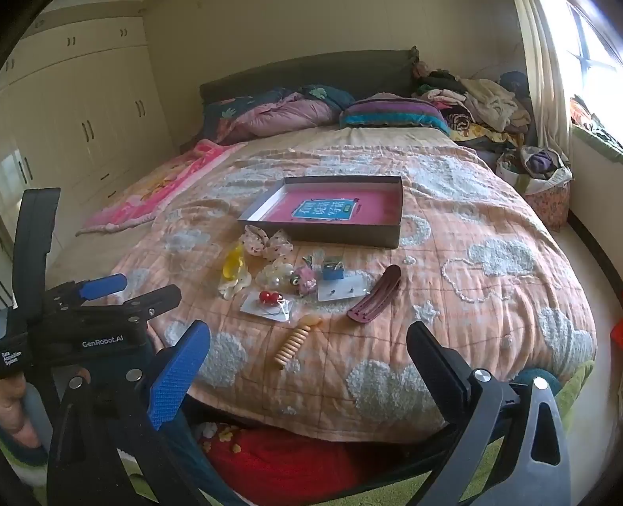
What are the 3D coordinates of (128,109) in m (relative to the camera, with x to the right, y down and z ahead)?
(-2.011, -1.598, 1.747)

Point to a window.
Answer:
(587, 45)

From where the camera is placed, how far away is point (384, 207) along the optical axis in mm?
480

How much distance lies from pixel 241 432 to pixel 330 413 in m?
0.16

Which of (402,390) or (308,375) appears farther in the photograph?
(308,375)

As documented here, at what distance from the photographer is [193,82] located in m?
2.00

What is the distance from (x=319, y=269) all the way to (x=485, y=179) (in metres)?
0.56

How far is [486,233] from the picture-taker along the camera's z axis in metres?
0.36

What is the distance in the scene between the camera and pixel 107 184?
5.592 ft

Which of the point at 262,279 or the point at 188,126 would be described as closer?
the point at 262,279

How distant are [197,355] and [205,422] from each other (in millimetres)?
358

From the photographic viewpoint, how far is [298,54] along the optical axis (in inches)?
69.83

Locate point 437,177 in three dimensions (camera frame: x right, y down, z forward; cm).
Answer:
(35.0, -21.2, 58.7)

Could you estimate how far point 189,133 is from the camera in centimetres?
241.8

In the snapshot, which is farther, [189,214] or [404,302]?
[189,214]

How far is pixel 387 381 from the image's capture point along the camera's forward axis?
0.24m

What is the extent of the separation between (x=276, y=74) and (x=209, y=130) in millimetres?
1050

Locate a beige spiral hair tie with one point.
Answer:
[295,345]

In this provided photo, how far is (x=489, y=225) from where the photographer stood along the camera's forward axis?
1.264 feet

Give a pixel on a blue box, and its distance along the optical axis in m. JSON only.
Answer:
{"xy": [333, 270], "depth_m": 0.330}

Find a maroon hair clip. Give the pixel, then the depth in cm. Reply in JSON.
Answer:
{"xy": [374, 297], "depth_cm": 30.7}

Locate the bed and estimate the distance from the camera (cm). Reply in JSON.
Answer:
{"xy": [449, 273], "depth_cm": 31.3}
